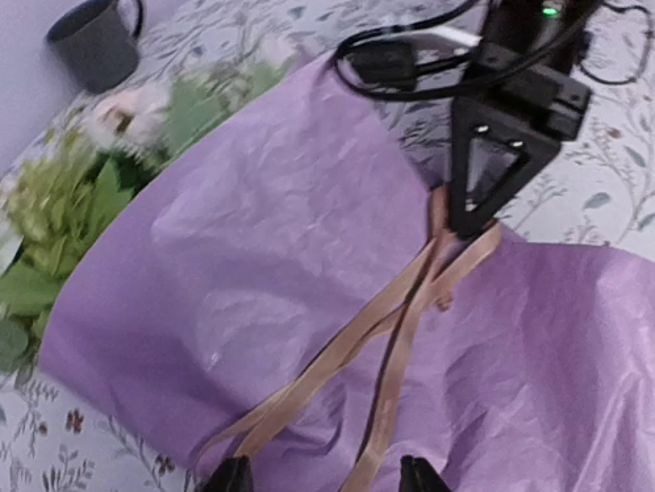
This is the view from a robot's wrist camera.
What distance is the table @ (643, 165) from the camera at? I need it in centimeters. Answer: around 27 cm
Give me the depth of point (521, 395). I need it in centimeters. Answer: around 19 cm
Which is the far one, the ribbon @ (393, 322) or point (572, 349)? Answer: the ribbon @ (393, 322)
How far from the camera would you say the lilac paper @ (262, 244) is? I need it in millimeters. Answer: around 218 mm
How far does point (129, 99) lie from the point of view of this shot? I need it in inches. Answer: around 12 in
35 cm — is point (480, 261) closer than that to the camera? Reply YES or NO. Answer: YES
